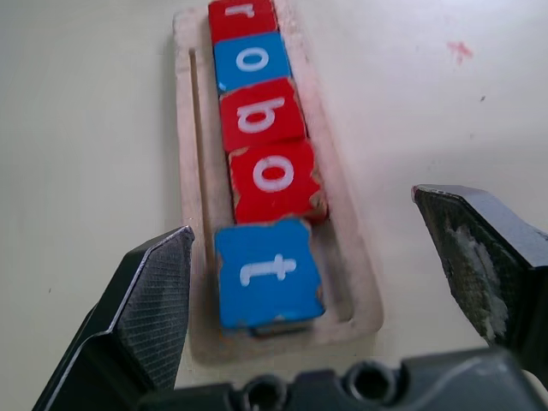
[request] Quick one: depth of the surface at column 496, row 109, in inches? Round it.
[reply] 6 inches, roughly.
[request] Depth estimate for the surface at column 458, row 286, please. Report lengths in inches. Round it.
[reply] Looks like 3 inches.
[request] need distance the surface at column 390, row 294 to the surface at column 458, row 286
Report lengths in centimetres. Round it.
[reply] It comes to 3 centimetres.
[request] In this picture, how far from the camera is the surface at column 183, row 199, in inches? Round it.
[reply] I'd estimate 5 inches.
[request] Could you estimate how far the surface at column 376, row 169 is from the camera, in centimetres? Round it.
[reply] I'd estimate 14 centimetres.
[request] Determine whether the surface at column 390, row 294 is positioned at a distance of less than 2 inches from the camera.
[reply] No
